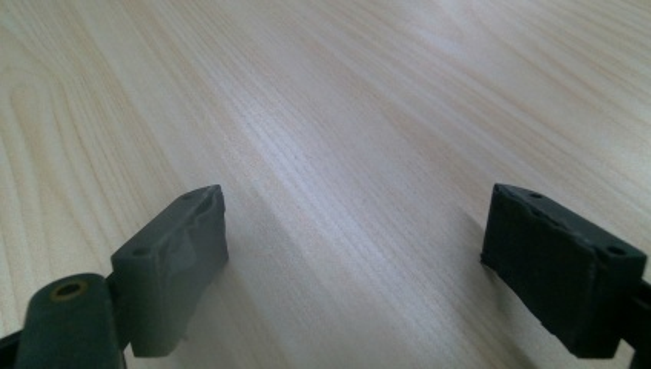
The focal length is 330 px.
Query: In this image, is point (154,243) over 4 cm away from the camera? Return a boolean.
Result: true
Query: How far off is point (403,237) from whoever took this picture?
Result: 10.7 cm
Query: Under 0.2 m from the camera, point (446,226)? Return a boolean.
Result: true
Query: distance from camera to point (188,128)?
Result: 12.8 cm
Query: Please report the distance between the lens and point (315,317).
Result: 9.6 cm
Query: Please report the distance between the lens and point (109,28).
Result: 15.6 cm
